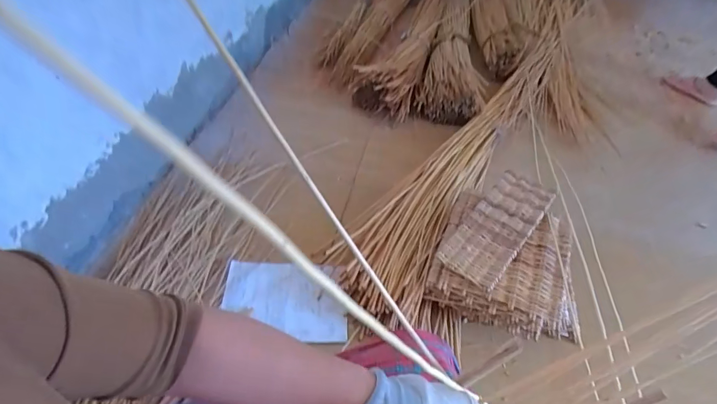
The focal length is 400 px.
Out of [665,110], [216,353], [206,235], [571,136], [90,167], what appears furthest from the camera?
[665,110]

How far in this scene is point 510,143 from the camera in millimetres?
1443

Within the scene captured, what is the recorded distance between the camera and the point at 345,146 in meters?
1.431

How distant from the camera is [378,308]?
36.89 inches

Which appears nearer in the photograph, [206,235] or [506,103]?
[206,235]

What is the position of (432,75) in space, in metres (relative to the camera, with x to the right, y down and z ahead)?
(0.299, -0.508, 1.621)

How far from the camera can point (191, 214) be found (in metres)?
1.138

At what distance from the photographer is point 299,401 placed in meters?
0.379

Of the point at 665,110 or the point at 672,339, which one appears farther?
the point at 665,110

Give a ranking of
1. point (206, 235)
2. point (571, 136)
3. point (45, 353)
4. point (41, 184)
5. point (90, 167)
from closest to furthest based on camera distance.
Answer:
point (45, 353) < point (41, 184) < point (90, 167) < point (206, 235) < point (571, 136)

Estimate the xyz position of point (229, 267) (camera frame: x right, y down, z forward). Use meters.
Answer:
(-0.344, 0.174, 1.070)

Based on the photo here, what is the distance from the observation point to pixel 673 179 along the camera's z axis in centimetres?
155.2

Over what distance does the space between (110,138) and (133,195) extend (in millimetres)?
193

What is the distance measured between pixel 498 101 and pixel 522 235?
2.429 feet

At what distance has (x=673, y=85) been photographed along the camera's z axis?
6.088 feet

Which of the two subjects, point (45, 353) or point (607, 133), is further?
point (607, 133)

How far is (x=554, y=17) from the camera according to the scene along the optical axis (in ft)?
6.788

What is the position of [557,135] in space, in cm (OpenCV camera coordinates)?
(75.5, -25.3, 153.1)

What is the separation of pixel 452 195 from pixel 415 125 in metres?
0.457

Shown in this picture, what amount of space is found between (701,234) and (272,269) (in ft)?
4.324

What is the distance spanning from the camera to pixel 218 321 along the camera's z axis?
38.5cm

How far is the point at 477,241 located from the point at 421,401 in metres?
0.647

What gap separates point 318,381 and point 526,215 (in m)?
0.821
